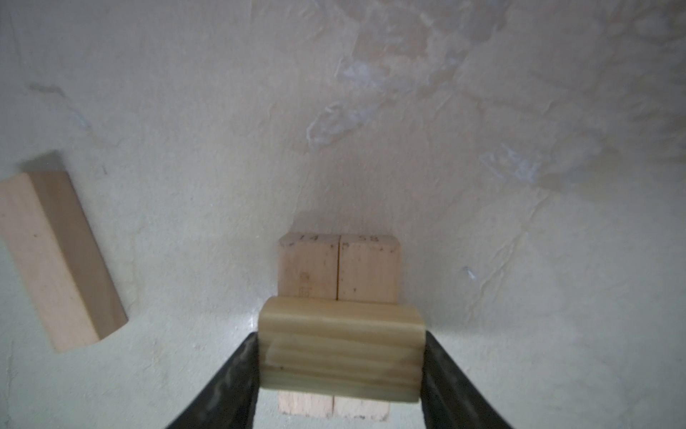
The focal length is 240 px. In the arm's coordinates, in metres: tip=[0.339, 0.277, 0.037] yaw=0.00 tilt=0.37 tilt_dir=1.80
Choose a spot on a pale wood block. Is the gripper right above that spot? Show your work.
Pale wood block: at (341, 356)
Going straight down, the gripper lands at: (336, 349)
Gap right in the image ≈ 0.002 m
Gap up in the image ≈ 0.002 m
Image right, in the arm's axes = (cos(yaw), sin(yaw)) = (cos(0.00), sin(0.00)) = (1.000, 0.000)
Image up, in the arm's axes = (-sin(yaw), cos(yaw)) = (0.000, 1.000)
Move = gap right * image right + gap up * image up = 0.002 * (1.000, 0.000) + 0.002 * (0.000, 1.000) = (0.002, 0.002) m
Goal = tip + move = (0.339, 0.277) + (0.002, 0.002) = (0.341, 0.279) m
Distance to move = sqrt(0.002^2 + 0.002^2) = 0.003 m
Lined up (within 0.02 m)? 0.003 < 0.02, so yes
